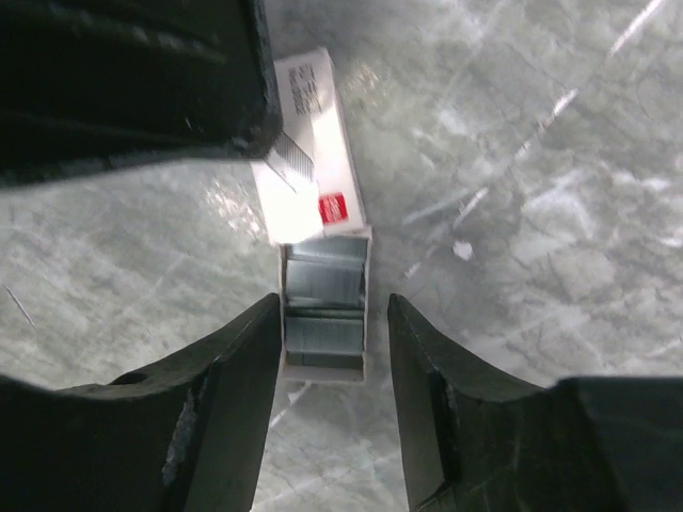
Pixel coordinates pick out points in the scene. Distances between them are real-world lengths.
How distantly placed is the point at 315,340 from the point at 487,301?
0.062 meters

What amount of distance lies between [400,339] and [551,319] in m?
0.065

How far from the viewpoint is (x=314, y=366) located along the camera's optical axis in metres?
0.149

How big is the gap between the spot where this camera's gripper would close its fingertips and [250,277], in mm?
32

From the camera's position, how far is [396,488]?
0.552ft

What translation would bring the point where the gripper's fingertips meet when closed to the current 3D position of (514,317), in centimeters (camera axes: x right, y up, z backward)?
(6.5, -0.4, 0.0)

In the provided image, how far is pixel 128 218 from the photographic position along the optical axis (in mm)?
151

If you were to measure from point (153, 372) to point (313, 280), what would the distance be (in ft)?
0.206

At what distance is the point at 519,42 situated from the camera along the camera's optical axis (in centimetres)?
13.0

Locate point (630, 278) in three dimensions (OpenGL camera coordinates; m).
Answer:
(0.097, -0.009, -0.144)

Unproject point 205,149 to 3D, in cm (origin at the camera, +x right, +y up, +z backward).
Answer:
(-3.2, 2.3, -9.4)

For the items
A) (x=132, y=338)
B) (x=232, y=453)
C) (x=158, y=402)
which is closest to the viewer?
(x=158, y=402)

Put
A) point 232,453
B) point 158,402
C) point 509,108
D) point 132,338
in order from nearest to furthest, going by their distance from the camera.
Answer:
point 158,402
point 232,453
point 509,108
point 132,338

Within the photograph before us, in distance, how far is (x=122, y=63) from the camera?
0.067 meters

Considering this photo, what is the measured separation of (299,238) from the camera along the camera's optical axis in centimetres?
13.1

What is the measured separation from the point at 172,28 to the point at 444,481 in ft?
0.287

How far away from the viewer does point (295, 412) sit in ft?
0.537

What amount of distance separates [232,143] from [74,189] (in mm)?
88

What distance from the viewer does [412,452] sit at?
96mm

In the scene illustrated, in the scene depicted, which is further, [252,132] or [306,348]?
[306,348]

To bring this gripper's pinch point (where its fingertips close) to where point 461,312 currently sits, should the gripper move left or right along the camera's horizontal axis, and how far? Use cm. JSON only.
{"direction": "right", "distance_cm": 4.6}

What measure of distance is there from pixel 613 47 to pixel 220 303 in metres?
0.156

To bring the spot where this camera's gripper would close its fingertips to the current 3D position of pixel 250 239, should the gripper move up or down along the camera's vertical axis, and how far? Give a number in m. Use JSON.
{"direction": "up", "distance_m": 0.024}

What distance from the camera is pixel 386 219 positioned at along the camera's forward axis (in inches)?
5.71

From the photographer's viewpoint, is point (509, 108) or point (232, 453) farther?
point (509, 108)

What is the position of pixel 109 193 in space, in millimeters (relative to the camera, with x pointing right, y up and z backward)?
(-86, 22, -149)

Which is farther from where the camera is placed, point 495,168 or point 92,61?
point 495,168
